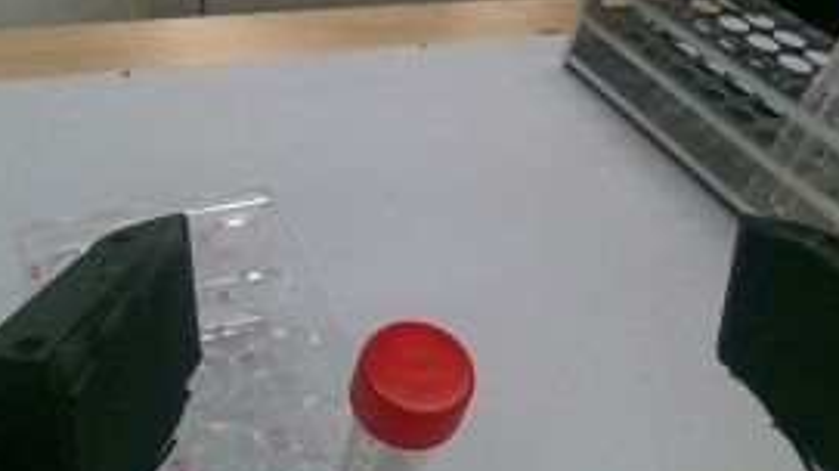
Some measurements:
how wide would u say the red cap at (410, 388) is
0.8 inches.
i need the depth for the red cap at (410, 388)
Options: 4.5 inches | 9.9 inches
4.5 inches
